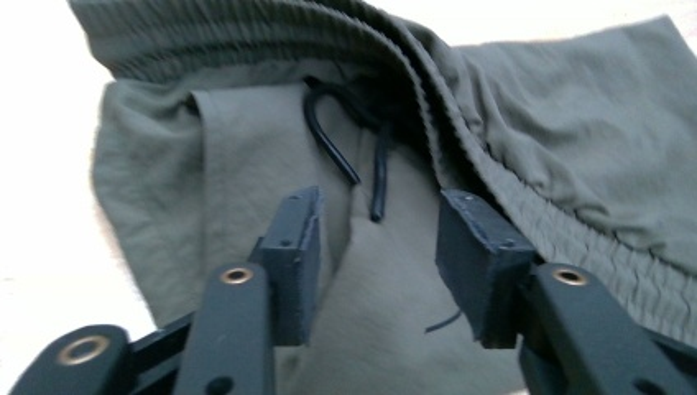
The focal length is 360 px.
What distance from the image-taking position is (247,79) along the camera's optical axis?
0.197 meters

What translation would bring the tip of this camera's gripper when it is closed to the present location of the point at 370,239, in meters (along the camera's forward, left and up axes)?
(0.063, -0.001, -0.013)

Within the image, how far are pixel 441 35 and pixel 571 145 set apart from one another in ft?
0.459

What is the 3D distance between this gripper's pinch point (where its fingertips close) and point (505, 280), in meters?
0.047

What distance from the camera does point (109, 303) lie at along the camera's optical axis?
141mm

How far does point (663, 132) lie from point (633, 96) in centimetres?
3.4

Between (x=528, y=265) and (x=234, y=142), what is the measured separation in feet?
0.459

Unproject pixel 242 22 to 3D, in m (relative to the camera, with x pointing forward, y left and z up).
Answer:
(0.179, 0.054, 0.089)

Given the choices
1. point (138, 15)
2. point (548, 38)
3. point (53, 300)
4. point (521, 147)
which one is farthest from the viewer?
point (548, 38)

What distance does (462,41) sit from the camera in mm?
301

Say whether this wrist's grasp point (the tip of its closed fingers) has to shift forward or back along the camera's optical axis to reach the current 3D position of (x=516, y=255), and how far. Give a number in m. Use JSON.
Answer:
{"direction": "back", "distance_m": 0.041}

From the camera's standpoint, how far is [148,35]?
0.574ft

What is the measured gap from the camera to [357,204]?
0.187m

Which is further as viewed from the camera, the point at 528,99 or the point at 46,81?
the point at 528,99

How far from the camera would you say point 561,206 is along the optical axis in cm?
21.4

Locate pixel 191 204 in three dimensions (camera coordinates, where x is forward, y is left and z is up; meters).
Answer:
(0.167, 0.074, -0.003)

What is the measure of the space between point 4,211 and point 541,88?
1.044ft

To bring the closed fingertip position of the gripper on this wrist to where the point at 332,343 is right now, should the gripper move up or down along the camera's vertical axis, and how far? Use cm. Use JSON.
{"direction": "down", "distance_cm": 5.2}

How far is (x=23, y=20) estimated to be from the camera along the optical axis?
8.54 inches

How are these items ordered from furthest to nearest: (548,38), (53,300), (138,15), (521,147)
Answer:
(548,38) > (521,147) > (138,15) > (53,300)

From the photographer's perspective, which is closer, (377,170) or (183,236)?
(183,236)

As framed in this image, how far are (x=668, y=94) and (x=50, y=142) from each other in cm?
40.9

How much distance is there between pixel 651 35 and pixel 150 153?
1.230 feet

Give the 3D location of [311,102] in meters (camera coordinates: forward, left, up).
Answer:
(0.196, 0.020, 0.052)

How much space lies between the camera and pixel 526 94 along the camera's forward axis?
25.0 centimetres

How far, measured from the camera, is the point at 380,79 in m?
0.209

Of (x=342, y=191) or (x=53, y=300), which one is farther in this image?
(x=342, y=191)
